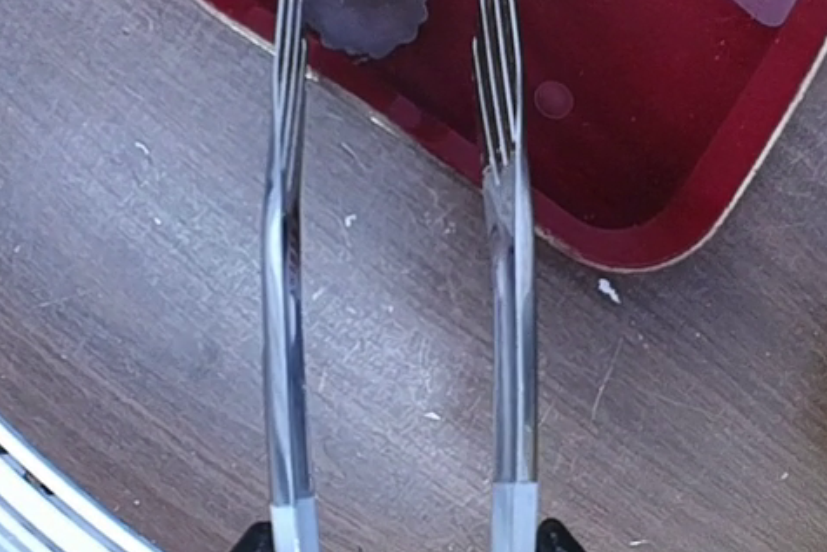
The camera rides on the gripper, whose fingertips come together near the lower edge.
Would lining up on the dark red tray seen at (685, 9) mean heading right? (Y/N) Answer: Y
Would the hand remain short of the dark red tray seen at (685, 9) following a 6 centimeters forward move along its axis? (Y/N) Answer: Y
How much should the hand move up or down, in its own frame, to line up with the dark red tray seen at (685, 9) (centimetres)? Number only. Count up as positive. Answer: +8.6
